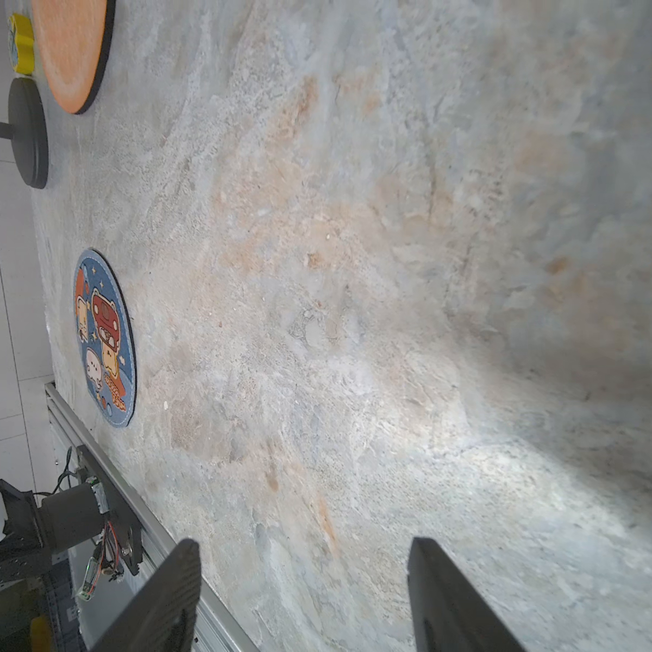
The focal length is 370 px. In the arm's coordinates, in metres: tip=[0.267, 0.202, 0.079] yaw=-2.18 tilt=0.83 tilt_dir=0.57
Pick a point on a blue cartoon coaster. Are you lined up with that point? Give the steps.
Blue cartoon coaster: pixel (106, 338)
Going straight down, the gripper lands at: (430, 457)
Offset right in the picture: about -0.368 m
Offset up in the picture: about -0.003 m
Picture right, in the arm's axes = (cos(yaw), sin(yaw)) = (cos(-2.18), sin(-2.18)) = (-0.572, -0.820)
Picture up, in the arm's axes = (-sin(yaw), cos(yaw)) = (0.820, -0.572)
Move = offset right * picture right + offset up * picture up = -0.368 * (-0.572, -0.820) + (-0.003) * (0.820, -0.572) = (0.208, 0.303) m
New position = tip + move = (0.267, 0.202) + (0.208, 0.303) = (0.475, 0.505) m
Length of the move = sqrt(0.208^2 + 0.303^2) = 0.368 m
Lined up (within 0.02 m)? 0.368 >= 0.02, so no
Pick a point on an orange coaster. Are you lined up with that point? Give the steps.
Orange coaster: pixel (70, 50)
Going straight down, the gripper lands at: (430, 457)
Offset right in the picture: about -0.352 m
Offset up in the picture: about 0.246 m
Picture right, in the arm's axes = (cos(yaw), sin(yaw)) = (cos(-2.18), sin(-2.18)) = (-0.572, -0.820)
Picture up, in the arm's axes = (-sin(yaw), cos(yaw)) = (0.820, -0.572)
Move = offset right * picture right + offset up * picture up = -0.352 * (-0.572, -0.820) + 0.246 * (0.820, -0.572) = (0.403, 0.148) m
New position = tip + move = (0.267, 0.202) + (0.403, 0.148) = (0.670, 0.350) m
Length of the move = sqrt(0.403^2 + 0.148^2) = 0.429 m
Lined up (within 0.02 m)? 0.429 >= 0.02, so no
